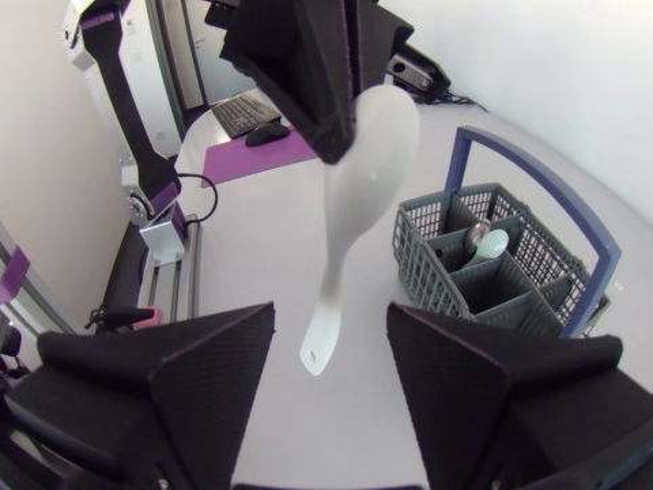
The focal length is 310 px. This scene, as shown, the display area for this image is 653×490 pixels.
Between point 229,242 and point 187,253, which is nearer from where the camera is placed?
point 187,253

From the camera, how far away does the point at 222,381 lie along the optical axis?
7.0cm

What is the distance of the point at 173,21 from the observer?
3159 mm

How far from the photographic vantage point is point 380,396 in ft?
0.978

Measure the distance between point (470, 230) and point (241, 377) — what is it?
0.941ft

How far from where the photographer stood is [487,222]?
0.299 metres

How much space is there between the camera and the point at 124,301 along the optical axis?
154.7 centimetres

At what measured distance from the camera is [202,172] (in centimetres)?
72.9

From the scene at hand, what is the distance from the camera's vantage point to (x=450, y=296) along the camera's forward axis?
0.830 ft

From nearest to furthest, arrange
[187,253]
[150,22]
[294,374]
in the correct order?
[294,374] → [187,253] → [150,22]

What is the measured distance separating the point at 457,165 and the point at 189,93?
4.769 m

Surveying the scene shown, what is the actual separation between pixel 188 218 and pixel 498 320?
0.503 metres

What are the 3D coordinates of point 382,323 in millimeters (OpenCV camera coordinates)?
(68, 96, 366)

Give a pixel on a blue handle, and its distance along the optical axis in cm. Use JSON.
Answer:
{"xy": [531, 172], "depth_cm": 19.6}

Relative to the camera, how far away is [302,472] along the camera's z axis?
243 mm

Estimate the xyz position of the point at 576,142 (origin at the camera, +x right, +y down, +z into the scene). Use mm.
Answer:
(641, -255, 570)

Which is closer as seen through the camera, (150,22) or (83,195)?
(83,195)

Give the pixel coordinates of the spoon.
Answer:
(354, 177)

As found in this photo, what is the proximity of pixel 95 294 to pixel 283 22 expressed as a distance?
6.783 ft
